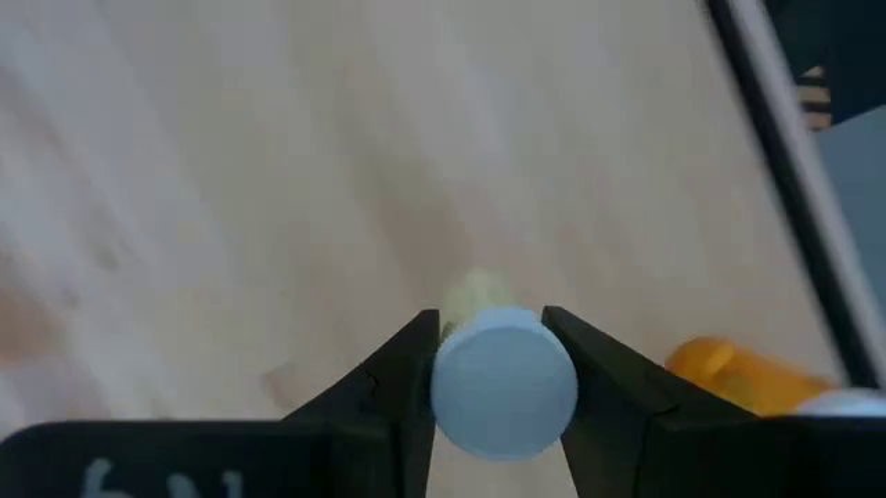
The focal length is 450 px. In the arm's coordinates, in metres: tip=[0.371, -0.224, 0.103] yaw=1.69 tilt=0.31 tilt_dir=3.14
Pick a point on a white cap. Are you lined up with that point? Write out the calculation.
White cap: at (505, 385)
Where the gripper would land: (491, 327)
Error right in the picture: about -0.001 m
Error up in the picture: about -0.004 m
Picture right, in the arm's axes = (cos(yaw), sin(yaw)) = (cos(1.69), sin(1.69)) = (-0.119, 0.993)
Picture up, in the arm's axes = (-sin(yaw), cos(yaw)) = (-0.993, -0.119)
Move = error right * picture right + error up * picture up = -0.001 * (-0.119, 0.993) + (-0.004) * (-0.993, -0.119) = (0.004, -0.001) m
Goal = tip + move = (0.371, -0.224) + (0.004, -0.001) = (0.375, -0.225) m
Length of the move = sqrt(0.004^2 + (-0.001)^2) = 0.004 m
Lined up (within 0.02 m)? 0.004 < 0.02, so yes
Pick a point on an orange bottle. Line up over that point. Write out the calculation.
Orange bottle: at (734, 374)
Where the gripper would land: (491, 327)
Error right in the picture: about 0.100 m
Error up in the picture: about -0.031 m
Picture right, in the arm's axes = (cos(yaw), sin(yaw)) = (cos(1.69), sin(1.69)) = (-0.119, 0.993)
Picture up, in the arm's axes = (-sin(yaw), cos(yaw)) = (-0.993, -0.119)
Move = error right * picture right + error up * picture up = 0.100 * (-0.119, 0.993) + (-0.031) * (-0.993, -0.119) = (0.019, 0.103) m
Goal = tip + move = (0.371, -0.224) + (0.019, 0.103) = (0.390, -0.121) m
Length of the move = sqrt(0.019^2 + 0.103^2) = 0.105 m
Already lined up (within 0.02 m)? 0.105 >= 0.02, so no
